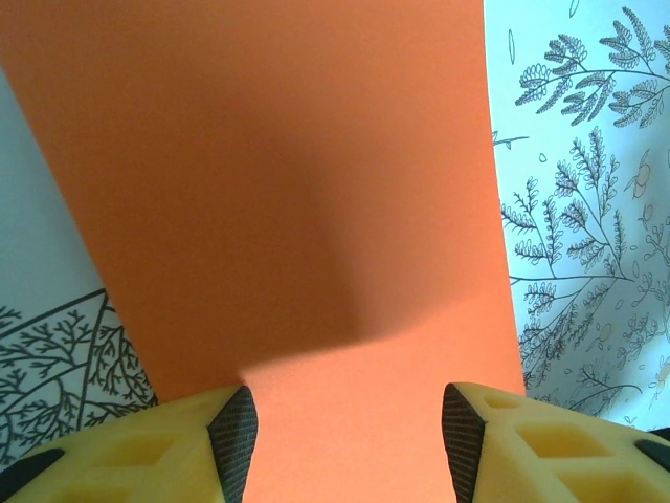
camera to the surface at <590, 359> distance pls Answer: approximately 18.1 cm
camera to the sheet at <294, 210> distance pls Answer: approximately 8.7 cm
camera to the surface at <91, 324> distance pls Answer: approximately 7.3 cm
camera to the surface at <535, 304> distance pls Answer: approximately 14.5 cm
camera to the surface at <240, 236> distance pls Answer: approximately 8.2 cm
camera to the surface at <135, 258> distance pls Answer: approximately 7.4 cm
